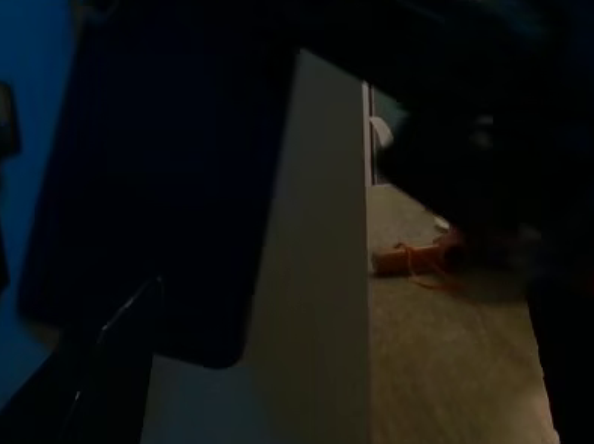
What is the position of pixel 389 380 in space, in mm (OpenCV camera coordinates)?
(77, 133, 502)

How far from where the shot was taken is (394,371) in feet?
1.695

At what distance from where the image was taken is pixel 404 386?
0.491m

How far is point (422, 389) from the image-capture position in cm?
48.6

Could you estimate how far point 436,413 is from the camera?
1.480 feet

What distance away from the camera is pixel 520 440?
41.5 centimetres

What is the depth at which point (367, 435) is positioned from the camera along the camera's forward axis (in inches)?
15.90

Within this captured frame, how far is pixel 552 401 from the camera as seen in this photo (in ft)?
0.326

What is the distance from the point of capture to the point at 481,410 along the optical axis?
17.88 inches

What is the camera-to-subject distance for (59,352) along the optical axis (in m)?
0.082
